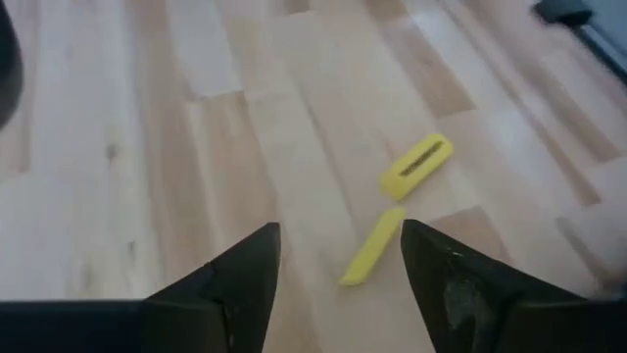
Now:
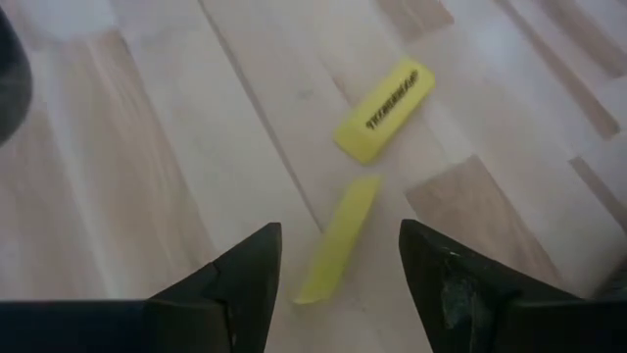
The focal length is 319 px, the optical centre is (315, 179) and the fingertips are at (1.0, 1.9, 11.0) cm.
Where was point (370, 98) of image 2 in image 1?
[405, 156]
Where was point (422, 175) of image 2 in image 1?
[437, 213]
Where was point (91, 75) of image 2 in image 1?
[224, 123]
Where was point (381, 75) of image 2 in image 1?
[415, 140]
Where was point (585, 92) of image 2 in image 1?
[574, 170]
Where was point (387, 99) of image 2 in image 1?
[417, 158]
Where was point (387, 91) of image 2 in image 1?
[417, 153]
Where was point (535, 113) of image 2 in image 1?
[531, 181]
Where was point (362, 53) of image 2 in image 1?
[403, 124]
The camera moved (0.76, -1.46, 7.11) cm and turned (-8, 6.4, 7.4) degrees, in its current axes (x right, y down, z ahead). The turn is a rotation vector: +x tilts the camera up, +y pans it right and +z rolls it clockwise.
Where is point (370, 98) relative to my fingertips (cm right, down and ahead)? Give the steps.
Same point in image 1: (405, 156)
Lens distortion: small
With the camera's turn undone = (405, 156) rotated by (8, -6.4, -7.4) degrees = (363, 102)
Shift in x = 363 − 370 = -7 px, too small to triangulate
Estimated depth ≈ 15.5 cm
Right of the camera = (x − centre x) × depth ÷ focal length = (370 − 315) × 15.5 ÷ 319 = 2.7 cm
Down from the camera = (y − centre y) × depth ÷ focal length = (98 − 179) × 15.5 ÷ 319 = -3.9 cm
From the fingertips = (right, down, depth) − fingertips = (2.7, -3.9, 15.5) − (1.0, 1.9, 11.0) = (1.7, -5.8, 4.5) cm
Between the fingers? no
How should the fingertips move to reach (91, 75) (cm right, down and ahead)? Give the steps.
Same point in image 1: (224, 123)
Lens distortion: small
With the camera's turn undone = (224, 123) rotated by (8, -6.4, -7.4) degrees = (170, 88)
Shift in x = 170 − 91 = 79 px
Pixels from centre = 170 − 315 = -145 px
Depth = (focal length × move right − pixels from centre × move ahead) ÷ shift = (319 × 0.76 − (-145) × 7.11) ÷ 79 = (242.44 − (-1030.95)) ÷ 79 = 1273.39 ÷ 79 = 16.1 cm
Right of the camera ≈ -11.5 cm
Down from the camera ≈ -5.3 cm
From the fingertips = (right, down, depth) − fingertips = (-11.5, -5.3, 16.1) − (1.0, 1.9, 11.0) = (-12.5, -7.2, 5.1) cm
Between the fingers? no
